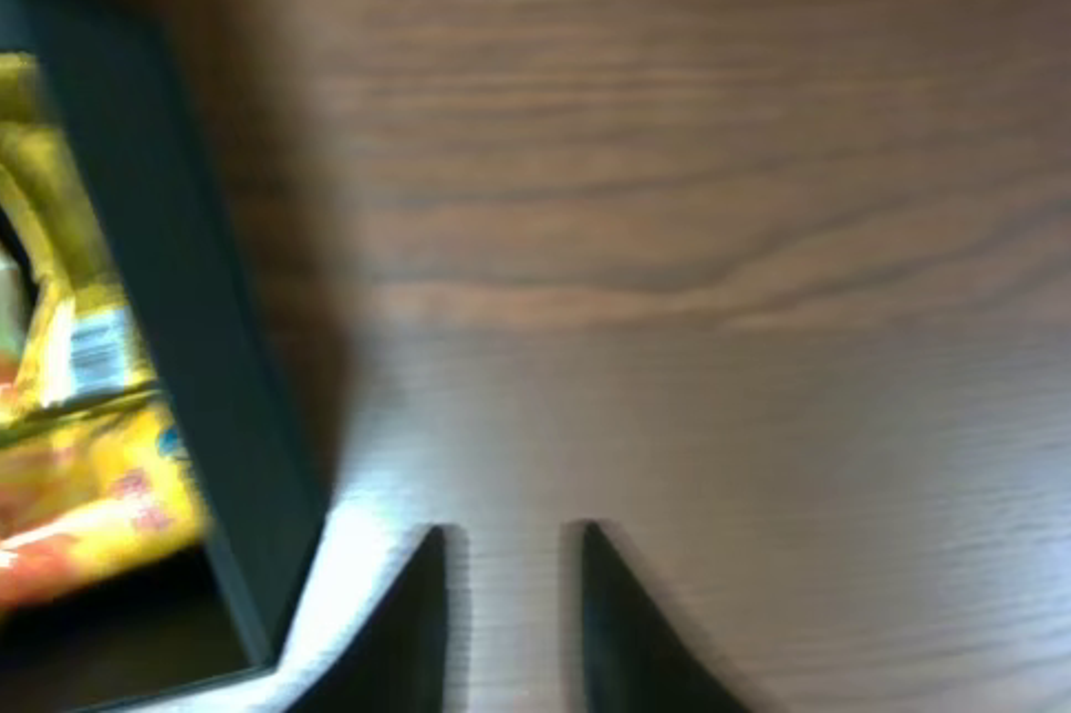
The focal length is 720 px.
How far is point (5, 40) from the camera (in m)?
0.190
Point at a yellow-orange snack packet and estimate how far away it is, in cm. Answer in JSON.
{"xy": [14, 525], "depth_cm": 21.7}
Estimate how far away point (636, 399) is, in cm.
26.4
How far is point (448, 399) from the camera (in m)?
0.259
